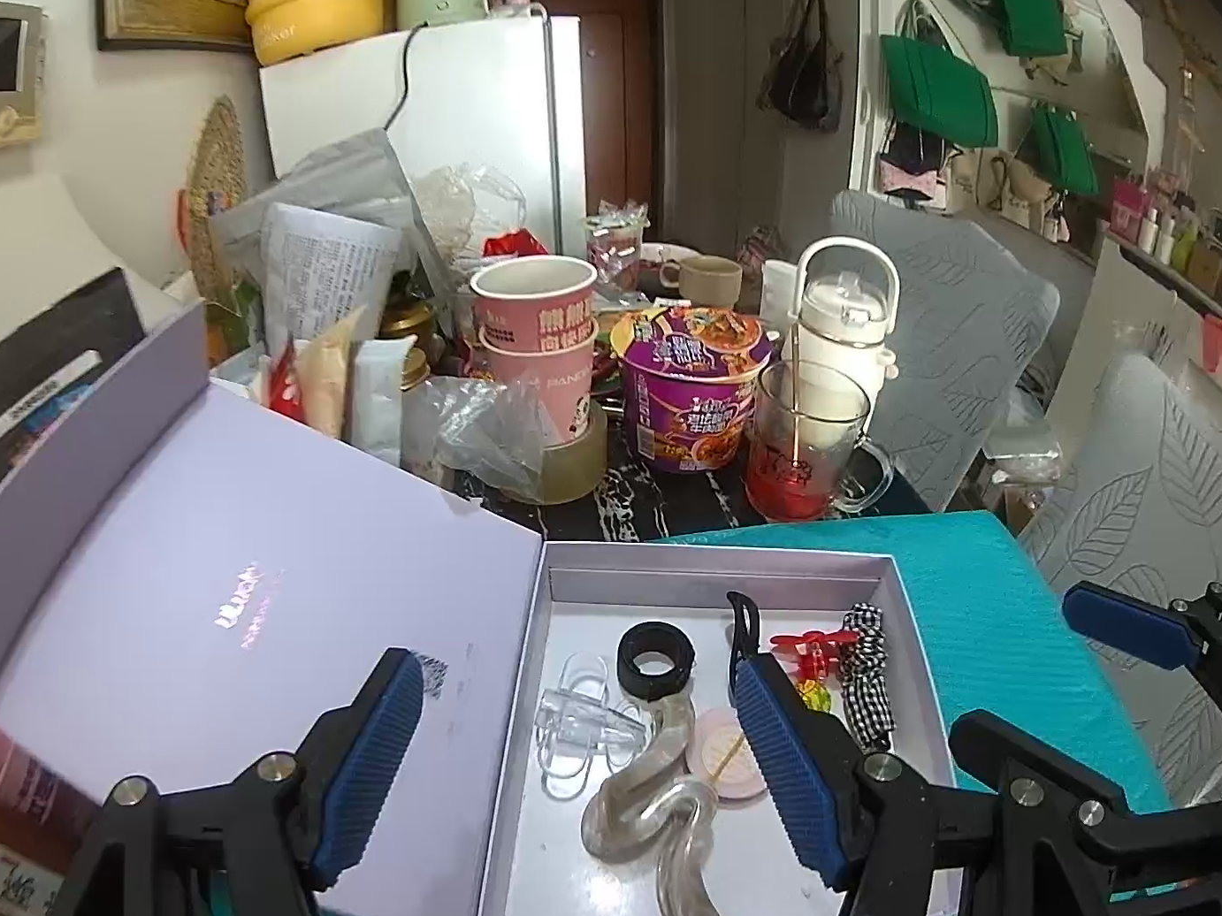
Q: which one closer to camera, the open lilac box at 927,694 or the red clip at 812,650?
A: That would be the open lilac box.
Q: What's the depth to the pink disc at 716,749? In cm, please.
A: Its depth is about 26.1 cm.
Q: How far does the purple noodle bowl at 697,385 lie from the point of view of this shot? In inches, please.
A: Depth: 15.4 in.
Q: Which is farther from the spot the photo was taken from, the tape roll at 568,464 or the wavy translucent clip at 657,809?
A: The tape roll sits farther back.
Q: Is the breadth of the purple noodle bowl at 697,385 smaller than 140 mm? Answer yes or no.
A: Yes
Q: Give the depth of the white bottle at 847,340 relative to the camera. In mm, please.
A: 395 mm from the camera.
